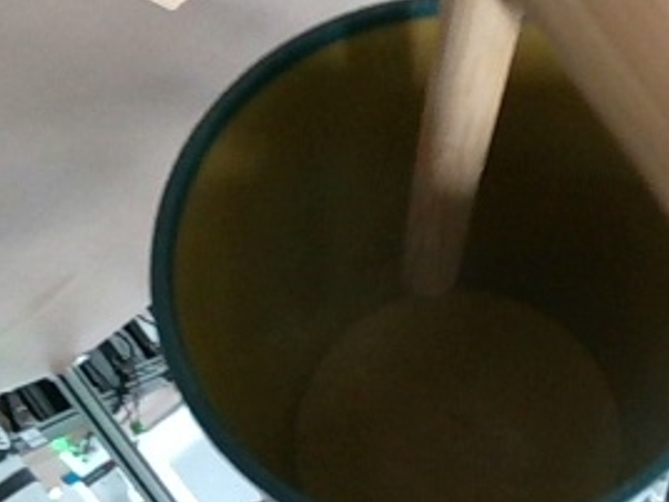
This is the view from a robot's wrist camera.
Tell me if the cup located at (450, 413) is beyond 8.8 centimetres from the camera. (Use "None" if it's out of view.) Yes.
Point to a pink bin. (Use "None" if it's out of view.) None
